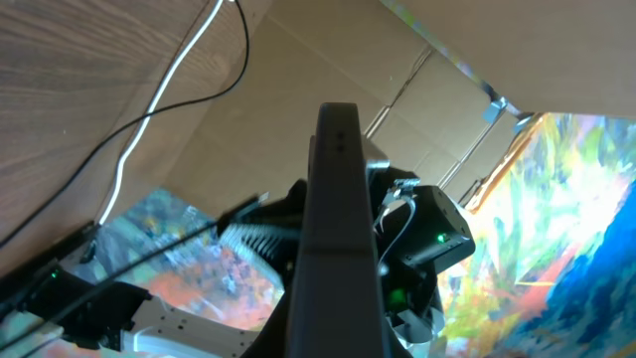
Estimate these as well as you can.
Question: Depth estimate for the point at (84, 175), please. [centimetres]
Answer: It's about 44.0 cm away.

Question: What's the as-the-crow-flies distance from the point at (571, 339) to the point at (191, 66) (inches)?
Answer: They're about 65.2 in apart.

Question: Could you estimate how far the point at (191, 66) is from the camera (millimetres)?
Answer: 574 mm or so.

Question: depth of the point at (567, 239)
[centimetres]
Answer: 115.0 cm or so.

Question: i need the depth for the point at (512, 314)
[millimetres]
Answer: The depth is 1238 mm.

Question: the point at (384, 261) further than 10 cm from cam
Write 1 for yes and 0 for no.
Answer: 1

